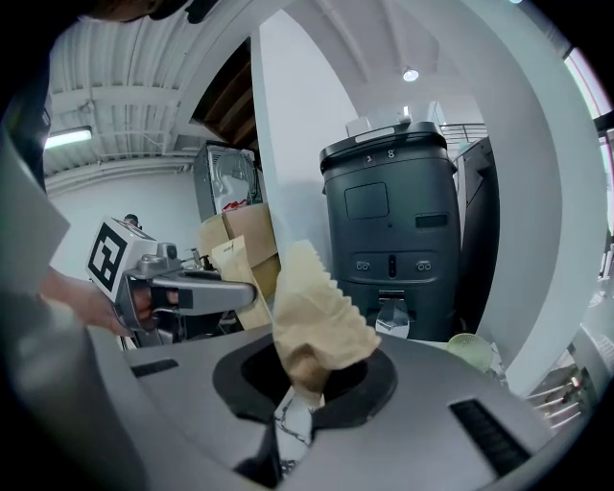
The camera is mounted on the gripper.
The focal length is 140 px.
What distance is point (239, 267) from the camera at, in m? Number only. 0.148
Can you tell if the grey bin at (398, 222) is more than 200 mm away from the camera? Yep.
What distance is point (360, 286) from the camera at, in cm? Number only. 58.5
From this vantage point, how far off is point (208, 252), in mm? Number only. 730
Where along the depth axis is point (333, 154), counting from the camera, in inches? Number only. 18.7
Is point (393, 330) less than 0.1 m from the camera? Nope.
